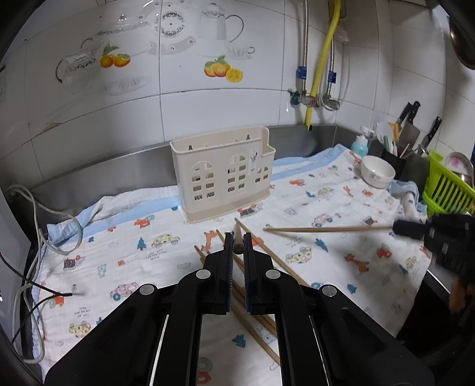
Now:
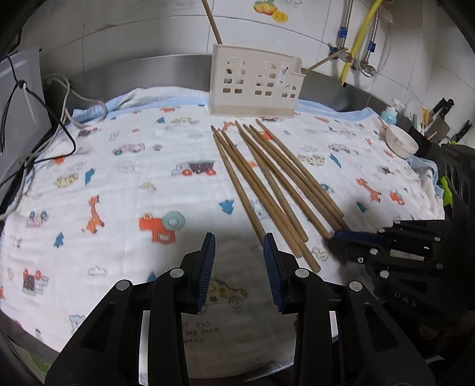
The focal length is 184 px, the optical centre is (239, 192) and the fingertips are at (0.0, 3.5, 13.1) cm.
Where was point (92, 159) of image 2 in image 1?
[93, 303]
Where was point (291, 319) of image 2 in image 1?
out of view
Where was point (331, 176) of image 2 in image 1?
[320, 267]
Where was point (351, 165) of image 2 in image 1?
[337, 240]
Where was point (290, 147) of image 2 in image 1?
[276, 248]
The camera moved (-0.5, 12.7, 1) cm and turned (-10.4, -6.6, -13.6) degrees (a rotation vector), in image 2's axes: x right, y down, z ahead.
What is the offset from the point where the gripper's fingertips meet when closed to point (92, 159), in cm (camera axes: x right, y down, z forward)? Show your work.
Same point in image 1: (93, 303)
Lens distortion: too large to triangulate
Estimated depth ~ 20.3 cm
Right of the camera ~ -21.8 cm
Down from the camera ~ -4.9 cm
Offset = (right, down, depth) - fingertips = (-21.8, -4.9, 20.3) - (0.0, 3.5, 13.1) = (-21.8, -8.4, 7.2) cm
Between the fingers? no
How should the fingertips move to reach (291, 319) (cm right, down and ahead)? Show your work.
Same point in image 1: out of view, so can't triangulate
Estimated depth ~ 11.2 cm
Right of the camera ~ 4.0 cm
Down from the camera ~ 9.8 cm
Offset = (right, down, depth) - fingertips = (4.0, 9.8, 11.2) - (0.0, 3.5, 13.1) = (4.0, 6.3, -1.9) cm
Between the fingers? no
